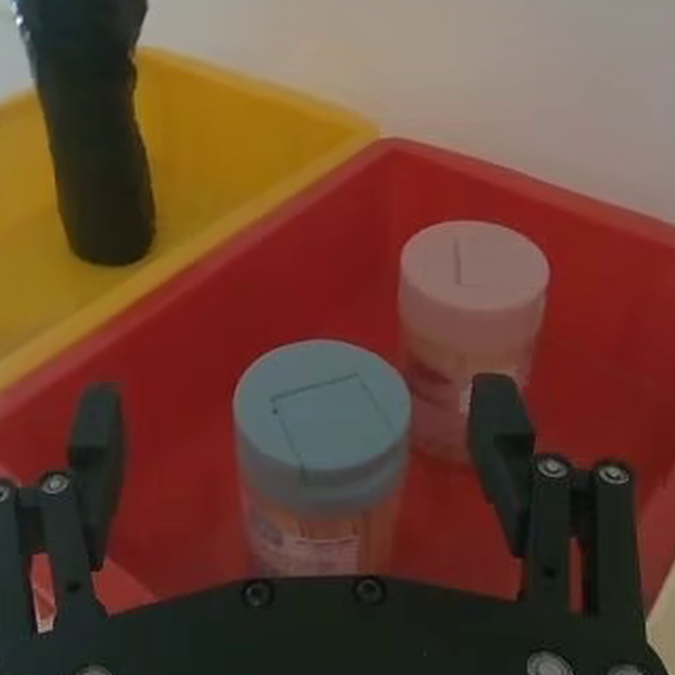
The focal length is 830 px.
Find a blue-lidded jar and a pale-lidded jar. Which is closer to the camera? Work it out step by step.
Blue-lidded jar: pixel (317, 452), depth ≈ 21.5 cm
Pale-lidded jar: pixel (475, 334), depth ≈ 26.9 cm
Compare the depths: 21.5 < 26.9
Closer to the camera: blue-lidded jar
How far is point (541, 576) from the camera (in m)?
0.130
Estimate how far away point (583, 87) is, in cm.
38.1
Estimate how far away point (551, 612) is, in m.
0.107
